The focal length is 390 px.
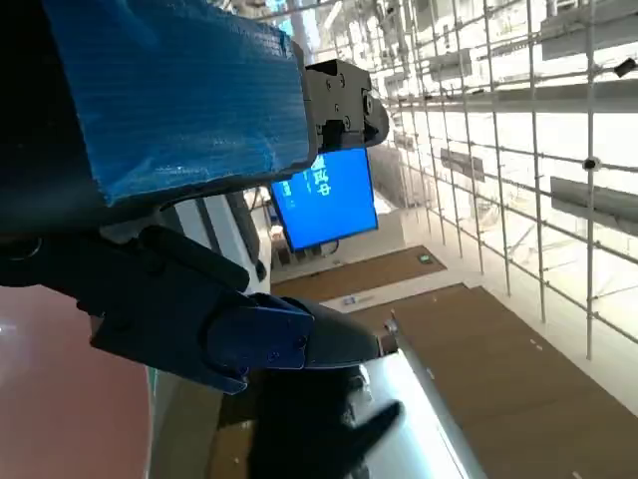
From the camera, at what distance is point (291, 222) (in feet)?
4.95

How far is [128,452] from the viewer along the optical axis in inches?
11.60

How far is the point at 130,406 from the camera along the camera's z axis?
308 mm

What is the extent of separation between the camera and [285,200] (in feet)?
4.80

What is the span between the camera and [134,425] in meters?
0.30

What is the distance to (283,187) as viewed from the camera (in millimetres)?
1441

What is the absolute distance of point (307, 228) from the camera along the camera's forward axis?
1.53 m

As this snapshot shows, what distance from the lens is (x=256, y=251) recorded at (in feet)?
4.50
